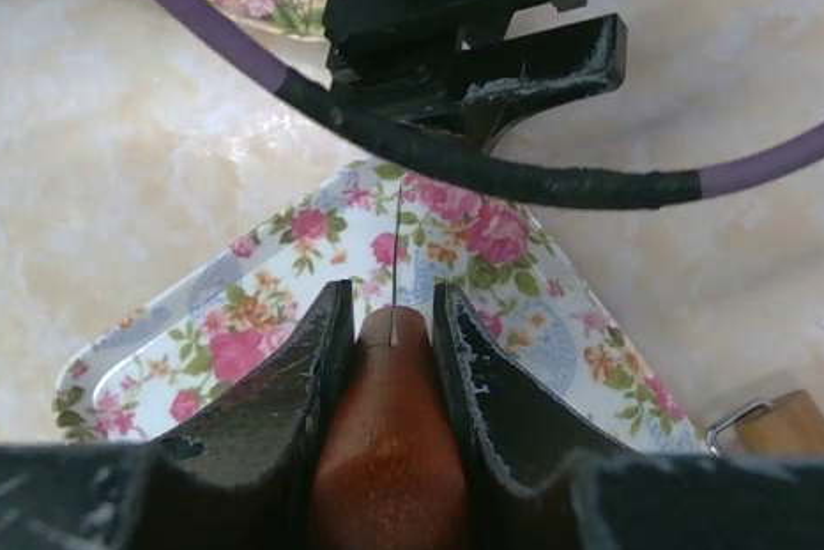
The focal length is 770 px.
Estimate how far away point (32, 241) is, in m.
0.359
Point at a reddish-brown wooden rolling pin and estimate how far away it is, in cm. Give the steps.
Position in the image: (389, 526)
Edge pixels: (319, 461), (458, 461)
Size in pixels = 458 - 319 = 139 px
Real size ≈ 1.2 cm
Depth = focal length · real size / size in pixels = 770 · 1.2 / 139 = 6.6 cm
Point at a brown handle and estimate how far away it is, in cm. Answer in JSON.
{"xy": [785, 430], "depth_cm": 27.6}
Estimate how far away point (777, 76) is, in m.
0.332
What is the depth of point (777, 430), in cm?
27.7
